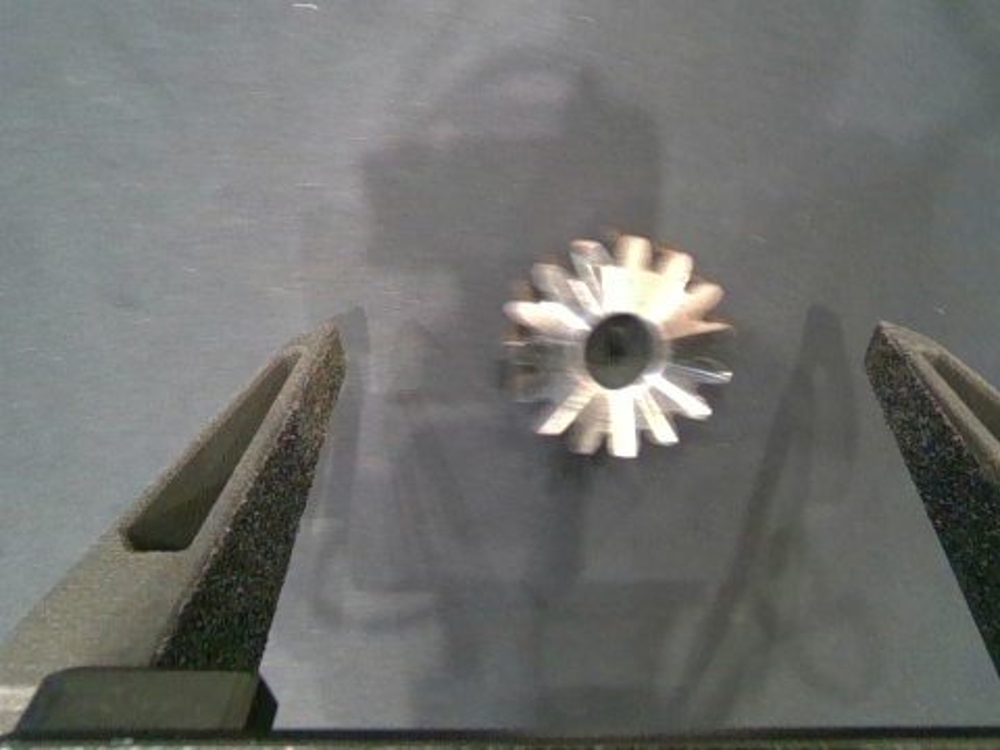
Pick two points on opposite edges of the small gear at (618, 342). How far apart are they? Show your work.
Actual span ~ 4.2 cm
Opposite edges: (605, 249), (634, 455)
Span in the image = sqrt((634 - 605)**2 + (455 - 249)**2) = 208 px
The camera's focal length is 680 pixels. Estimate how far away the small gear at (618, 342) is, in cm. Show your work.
Depth = focal length * actual span / span in the image = 680 * 4.2 / 208 = 13.7 cm
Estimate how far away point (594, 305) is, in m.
0.128
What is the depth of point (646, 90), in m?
0.135
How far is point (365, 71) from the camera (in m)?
0.131
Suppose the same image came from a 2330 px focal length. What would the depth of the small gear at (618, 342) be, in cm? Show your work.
Depth = focal length * actual span / span in the image = 2330 * 4.2 / 208 = 47.0 cm
